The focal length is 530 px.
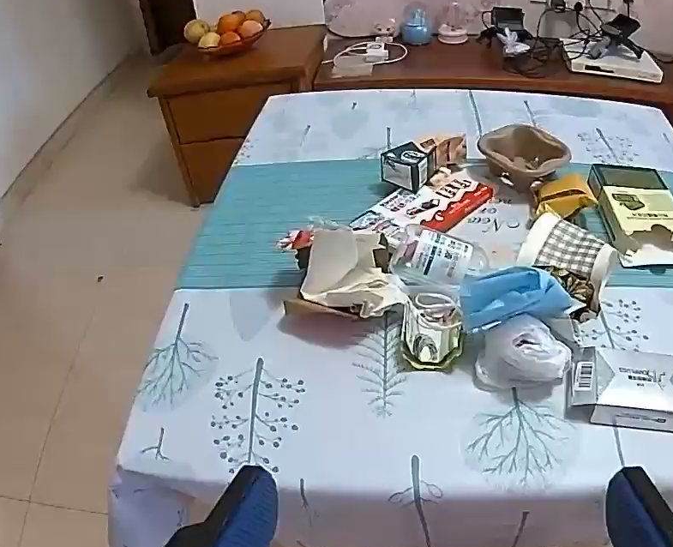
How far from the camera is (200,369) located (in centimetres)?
48.1

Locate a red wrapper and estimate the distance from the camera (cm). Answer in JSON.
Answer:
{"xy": [459, 196], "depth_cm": 58.9}

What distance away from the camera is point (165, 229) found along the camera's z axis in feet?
5.695

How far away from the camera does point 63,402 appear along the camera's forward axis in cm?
128.9

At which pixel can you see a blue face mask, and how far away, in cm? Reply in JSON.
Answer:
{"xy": [508, 288], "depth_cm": 40.4}

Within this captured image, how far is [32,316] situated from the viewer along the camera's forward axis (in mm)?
1551

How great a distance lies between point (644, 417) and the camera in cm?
36.4

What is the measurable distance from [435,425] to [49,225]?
1986mm

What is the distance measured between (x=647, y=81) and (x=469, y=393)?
1.542 metres

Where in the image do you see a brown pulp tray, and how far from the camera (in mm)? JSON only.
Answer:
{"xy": [524, 150], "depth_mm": 638}

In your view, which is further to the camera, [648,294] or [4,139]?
[4,139]

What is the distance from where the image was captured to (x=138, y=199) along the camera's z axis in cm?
189.8

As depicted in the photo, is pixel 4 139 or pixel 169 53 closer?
pixel 4 139

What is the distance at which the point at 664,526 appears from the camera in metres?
0.074

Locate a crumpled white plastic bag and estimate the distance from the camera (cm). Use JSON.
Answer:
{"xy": [518, 352], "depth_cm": 39.7}

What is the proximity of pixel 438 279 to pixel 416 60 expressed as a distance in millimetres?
1358

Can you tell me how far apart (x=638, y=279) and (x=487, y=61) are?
1.312m

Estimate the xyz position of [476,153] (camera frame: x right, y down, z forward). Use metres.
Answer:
(0.179, -0.161, 0.672)

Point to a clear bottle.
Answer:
[438,257]

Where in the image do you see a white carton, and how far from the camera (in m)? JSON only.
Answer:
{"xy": [644, 389], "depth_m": 0.373}

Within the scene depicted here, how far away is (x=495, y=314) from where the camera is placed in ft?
1.335

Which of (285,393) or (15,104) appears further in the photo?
(15,104)

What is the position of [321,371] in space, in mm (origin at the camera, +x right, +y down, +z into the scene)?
(-14, 86, 461)
